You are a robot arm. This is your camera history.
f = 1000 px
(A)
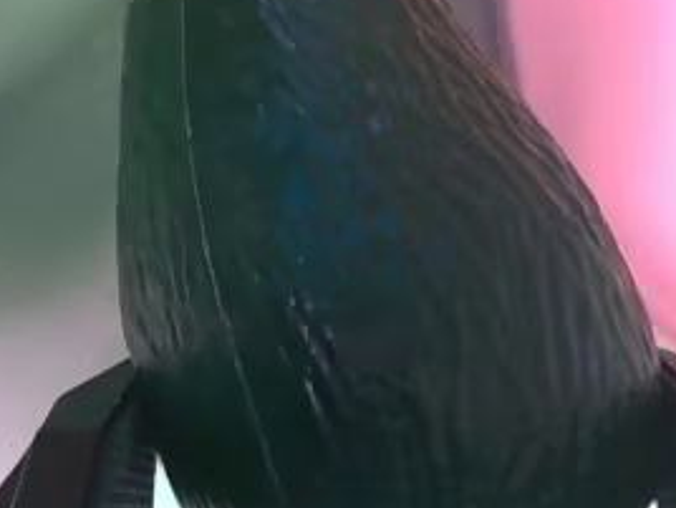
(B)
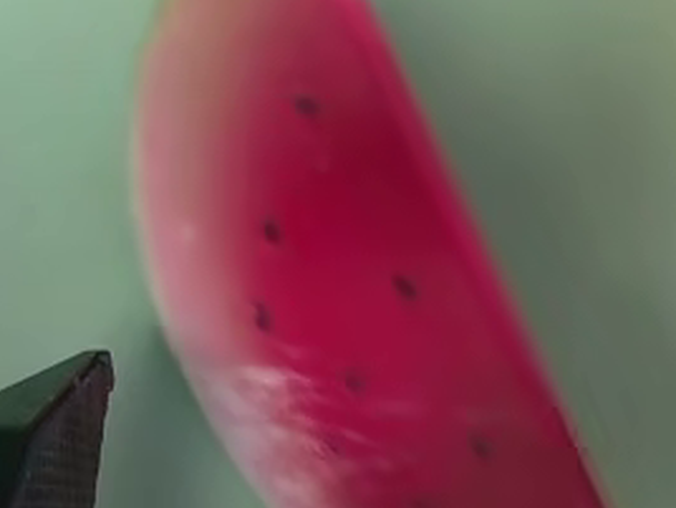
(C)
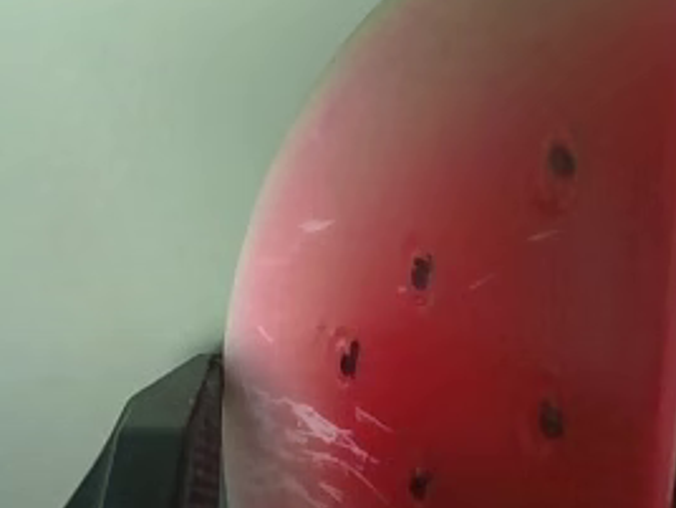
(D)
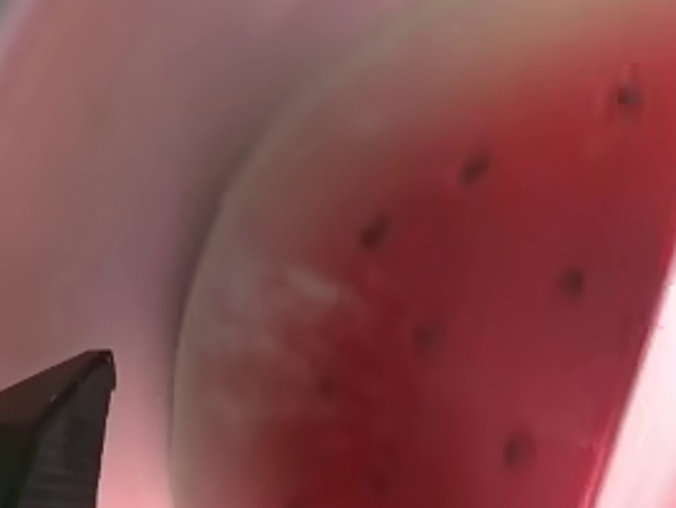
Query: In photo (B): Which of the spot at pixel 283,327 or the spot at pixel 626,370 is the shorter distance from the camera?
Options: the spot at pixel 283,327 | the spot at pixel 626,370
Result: the spot at pixel 283,327
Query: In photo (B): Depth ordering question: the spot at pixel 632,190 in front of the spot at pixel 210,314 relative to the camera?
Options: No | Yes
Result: No
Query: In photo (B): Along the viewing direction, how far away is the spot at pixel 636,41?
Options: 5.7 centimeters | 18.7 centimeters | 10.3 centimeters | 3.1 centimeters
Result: 18.7 centimeters
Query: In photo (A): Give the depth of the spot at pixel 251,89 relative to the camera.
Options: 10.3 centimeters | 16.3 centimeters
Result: 10.3 centimeters
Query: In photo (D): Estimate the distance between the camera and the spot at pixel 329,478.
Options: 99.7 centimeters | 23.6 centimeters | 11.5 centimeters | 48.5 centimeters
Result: 11.5 centimeters
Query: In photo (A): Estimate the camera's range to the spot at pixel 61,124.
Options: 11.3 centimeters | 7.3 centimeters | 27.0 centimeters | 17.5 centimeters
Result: 17.5 centimeters
